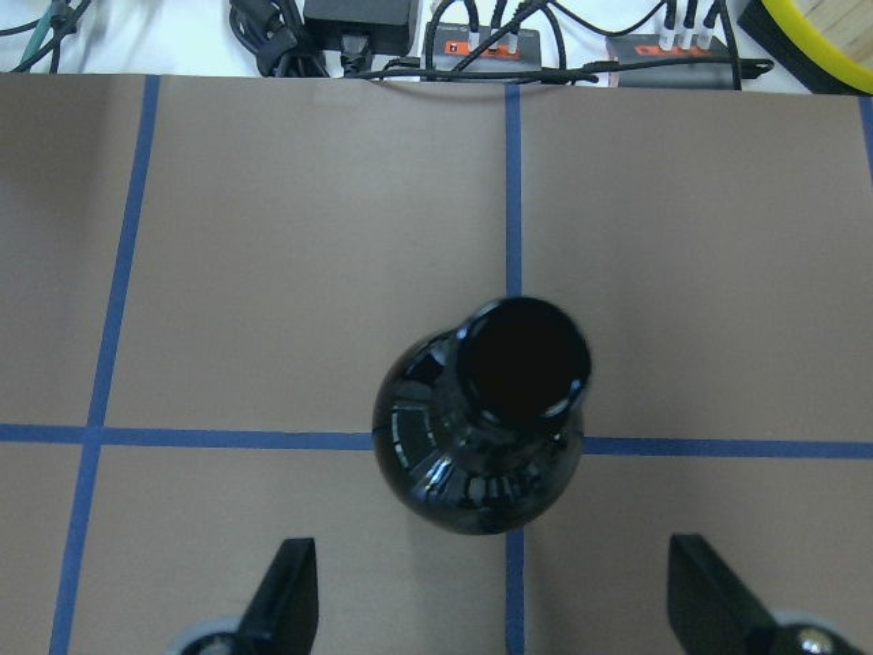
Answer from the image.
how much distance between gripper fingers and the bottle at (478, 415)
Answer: The bottle at (478, 415) is 6.0 centimetres away.
